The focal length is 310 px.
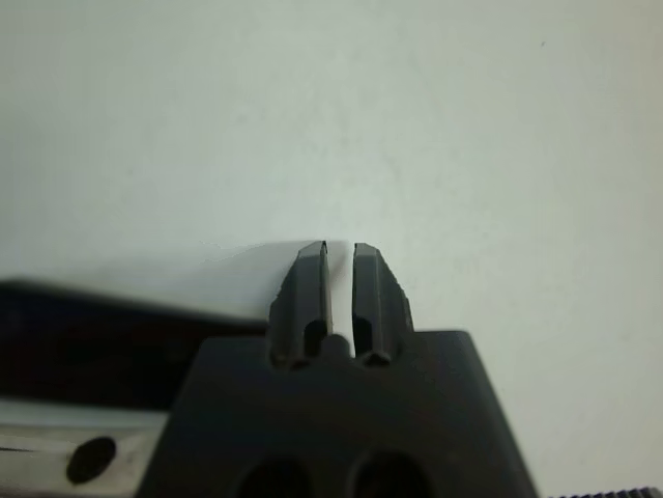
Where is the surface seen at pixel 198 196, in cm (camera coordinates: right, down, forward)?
(-4.6, -2.2, 9.7)

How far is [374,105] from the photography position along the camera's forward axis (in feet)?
0.401

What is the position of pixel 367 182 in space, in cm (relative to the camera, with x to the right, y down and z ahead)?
(1.0, -3.4, 12.4)

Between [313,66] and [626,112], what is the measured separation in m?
0.225

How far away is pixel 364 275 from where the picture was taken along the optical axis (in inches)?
3.51

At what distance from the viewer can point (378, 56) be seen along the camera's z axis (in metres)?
0.121

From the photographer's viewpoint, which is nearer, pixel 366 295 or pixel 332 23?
pixel 366 295

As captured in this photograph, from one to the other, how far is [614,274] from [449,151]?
0.166 metres

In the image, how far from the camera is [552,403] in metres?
0.192

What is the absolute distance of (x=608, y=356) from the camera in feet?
0.711

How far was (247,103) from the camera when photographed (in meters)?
0.101

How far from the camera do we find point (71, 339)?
0.084 metres

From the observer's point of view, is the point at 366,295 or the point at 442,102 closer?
the point at 366,295

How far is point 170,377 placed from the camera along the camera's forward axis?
9.7 centimetres

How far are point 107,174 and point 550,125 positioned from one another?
0.206m

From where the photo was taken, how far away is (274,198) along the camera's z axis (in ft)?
0.355

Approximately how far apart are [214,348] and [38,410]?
64mm

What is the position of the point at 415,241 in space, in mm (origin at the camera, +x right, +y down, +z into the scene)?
(33, -11, 136)

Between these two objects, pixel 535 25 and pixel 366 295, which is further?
pixel 535 25

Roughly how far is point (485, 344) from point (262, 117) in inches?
5.79

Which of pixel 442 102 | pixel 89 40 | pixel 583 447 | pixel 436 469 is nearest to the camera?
pixel 436 469

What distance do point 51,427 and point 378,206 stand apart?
0.412 feet

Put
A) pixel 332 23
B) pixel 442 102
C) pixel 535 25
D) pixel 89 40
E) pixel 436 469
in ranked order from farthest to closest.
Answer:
pixel 535 25 > pixel 442 102 > pixel 332 23 > pixel 89 40 > pixel 436 469
